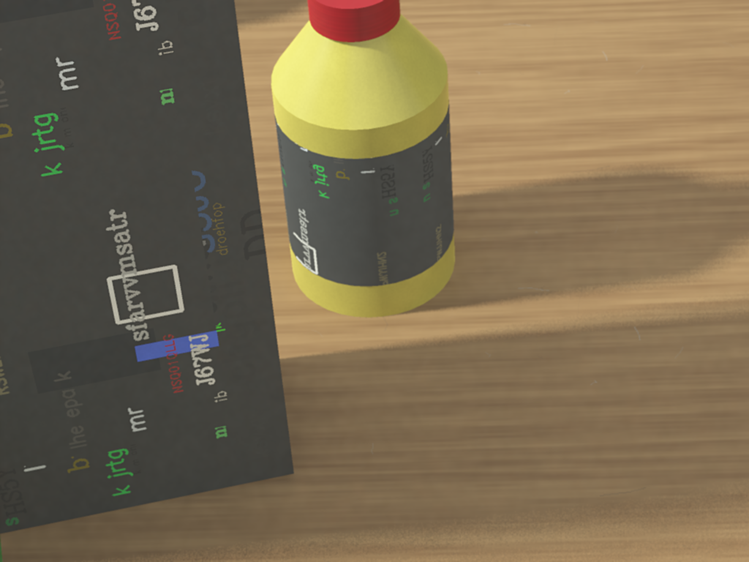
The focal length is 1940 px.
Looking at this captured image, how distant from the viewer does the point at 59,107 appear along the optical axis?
0.519m

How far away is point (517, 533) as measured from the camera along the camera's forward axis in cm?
61.2

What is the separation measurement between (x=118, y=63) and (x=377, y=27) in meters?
0.132

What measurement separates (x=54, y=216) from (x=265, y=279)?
68 mm

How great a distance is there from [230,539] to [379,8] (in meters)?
0.176

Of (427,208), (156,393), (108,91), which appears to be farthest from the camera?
(427,208)

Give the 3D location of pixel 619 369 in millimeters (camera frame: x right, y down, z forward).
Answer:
(83, 30, 662)

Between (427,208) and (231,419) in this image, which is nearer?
(231,419)

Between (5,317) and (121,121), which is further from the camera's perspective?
(5,317)

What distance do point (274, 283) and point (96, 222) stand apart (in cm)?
16.3

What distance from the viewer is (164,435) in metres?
0.610

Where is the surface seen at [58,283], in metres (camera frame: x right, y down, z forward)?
(-0.091, 0.001, 0.559)

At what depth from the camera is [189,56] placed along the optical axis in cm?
51.8

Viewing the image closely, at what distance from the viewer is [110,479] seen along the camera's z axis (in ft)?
2.026

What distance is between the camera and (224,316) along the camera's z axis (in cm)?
58.2

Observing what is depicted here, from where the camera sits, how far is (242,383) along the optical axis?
60.2cm

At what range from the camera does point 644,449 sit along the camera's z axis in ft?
2.083
